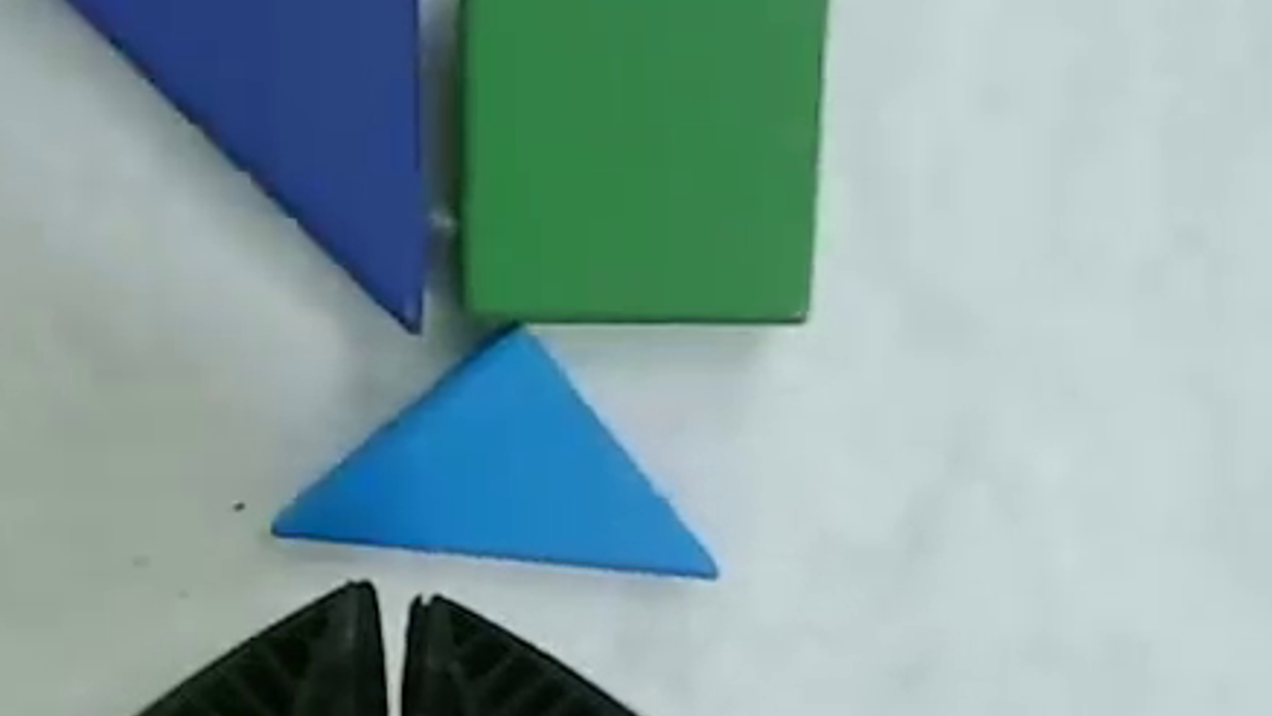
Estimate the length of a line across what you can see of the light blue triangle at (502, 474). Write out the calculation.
Physical size ≈ 2.4 cm
Edge pixels: (495, 556), (517, 330)
Size in the image = sqrt((517 - 495)^2 + (556 - 330)^2) = 227 px
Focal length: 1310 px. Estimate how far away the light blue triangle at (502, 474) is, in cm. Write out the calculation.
Distance from the camera = focal length * physical size / size in the image = 1310 * 2.4 / 227 = 13.9 cm
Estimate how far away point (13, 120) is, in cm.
14.0
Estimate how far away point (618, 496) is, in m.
0.14
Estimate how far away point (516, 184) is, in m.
0.13
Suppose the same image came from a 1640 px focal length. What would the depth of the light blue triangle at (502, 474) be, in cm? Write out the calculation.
Distance from the camera = focal length * physical size / size in the image = 1640 * 2.4 / 227 = 17.3 cm
